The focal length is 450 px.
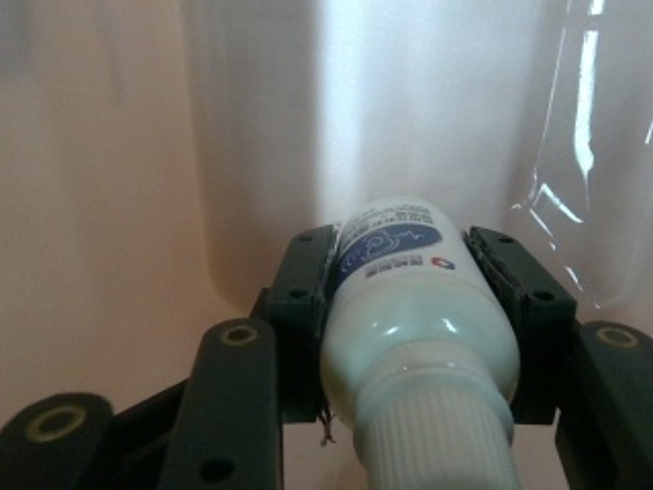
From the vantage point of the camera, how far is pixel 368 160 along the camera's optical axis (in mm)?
130

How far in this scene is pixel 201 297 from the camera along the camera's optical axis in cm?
15.2

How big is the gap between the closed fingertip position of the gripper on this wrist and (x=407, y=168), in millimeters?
35

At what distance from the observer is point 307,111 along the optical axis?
0.126 metres

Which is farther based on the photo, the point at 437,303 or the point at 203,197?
the point at 203,197

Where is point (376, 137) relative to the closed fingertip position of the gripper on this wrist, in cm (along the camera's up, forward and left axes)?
(3.7, 1.6, 0.2)

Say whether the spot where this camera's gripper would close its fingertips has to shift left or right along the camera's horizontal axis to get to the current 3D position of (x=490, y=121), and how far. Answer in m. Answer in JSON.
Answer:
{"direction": "right", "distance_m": 0.030}

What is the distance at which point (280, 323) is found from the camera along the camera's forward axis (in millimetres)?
77

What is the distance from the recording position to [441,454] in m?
0.052

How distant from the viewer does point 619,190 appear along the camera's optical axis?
127mm

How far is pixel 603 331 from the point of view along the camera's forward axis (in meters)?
0.069

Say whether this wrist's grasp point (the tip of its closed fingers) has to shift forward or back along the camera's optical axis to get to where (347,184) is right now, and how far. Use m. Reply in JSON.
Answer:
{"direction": "forward", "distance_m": 0.022}

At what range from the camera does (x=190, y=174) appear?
0.448 ft

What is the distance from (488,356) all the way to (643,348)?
0.078ft

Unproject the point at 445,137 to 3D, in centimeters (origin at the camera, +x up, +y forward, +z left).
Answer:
(3.1, 12.6, -3.4)

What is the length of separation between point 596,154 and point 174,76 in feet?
0.400

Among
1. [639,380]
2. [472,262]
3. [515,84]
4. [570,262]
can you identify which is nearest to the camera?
[639,380]

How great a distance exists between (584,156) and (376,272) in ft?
0.285

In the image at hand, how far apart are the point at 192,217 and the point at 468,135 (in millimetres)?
87

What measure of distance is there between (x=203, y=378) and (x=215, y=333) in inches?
0.44

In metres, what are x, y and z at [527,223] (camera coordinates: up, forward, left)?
(0.007, 0.134, -0.063)

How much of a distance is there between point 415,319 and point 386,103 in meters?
0.075

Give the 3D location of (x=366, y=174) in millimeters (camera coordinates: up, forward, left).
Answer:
(21, 132, -12)

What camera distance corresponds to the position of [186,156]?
13.4cm

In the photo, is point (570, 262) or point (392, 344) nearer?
point (392, 344)

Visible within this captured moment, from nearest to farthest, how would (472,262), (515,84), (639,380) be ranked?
(639,380) → (472,262) → (515,84)

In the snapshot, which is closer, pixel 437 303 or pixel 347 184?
pixel 437 303
